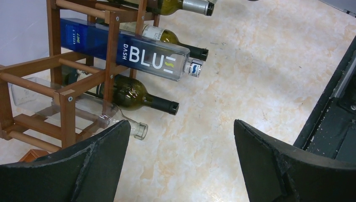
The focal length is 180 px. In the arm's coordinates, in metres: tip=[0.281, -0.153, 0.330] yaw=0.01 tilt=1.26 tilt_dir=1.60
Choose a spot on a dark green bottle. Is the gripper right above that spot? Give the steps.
Dark green bottle: at (134, 94)
Spot straight below the gripper: (188, 158)
Offset right in the image ≈ -0.113 m
Offset up in the image ≈ 0.124 m
Image right, in the arm's axes = (cos(yaw), sin(yaw)) = (cos(0.01), sin(0.01)) = (1.000, 0.010)
Image up, in the arm's axes = (-sin(yaw), cos(yaw)) = (-0.010, 1.000)
Move = offset right · image right + offset up · image up = -0.113 · (1.000, 0.010) + 0.124 · (-0.010, 1.000) = (-0.114, 0.123) m
Goal = tip + move = (0.281, -0.153) + (-0.114, 0.123) = (0.167, -0.030) m
Distance to move = √((-0.114)² + 0.123²) = 0.168 m
Lined up (within 0.02 m)? 0.168 ≥ 0.02, so no
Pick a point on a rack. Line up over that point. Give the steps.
Rack: at (67, 105)
Spot straight below the gripper: (188, 158)
Offset right in the image ≈ -0.164 m
Offset up in the image ≈ 0.052 m
Image right, in the arm's axes = (cos(yaw), sin(yaw)) = (cos(0.01), sin(0.01)) = (1.000, 0.010)
Image up, in the arm's axes = (-sin(yaw), cos(yaw)) = (-0.010, 1.000)
Move = offset right · image right + offset up · image up = -0.164 · (1.000, 0.010) + 0.052 · (-0.010, 1.000) = (-0.165, 0.050) m
Goal = tip + move = (0.281, -0.153) + (-0.165, 0.050) = (0.116, -0.103) m
Distance to move = √((-0.165)² + 0.050²) = 0.172 m
Already lined up (within 0.02 m)? 0.172 ≥ 0.02, so no
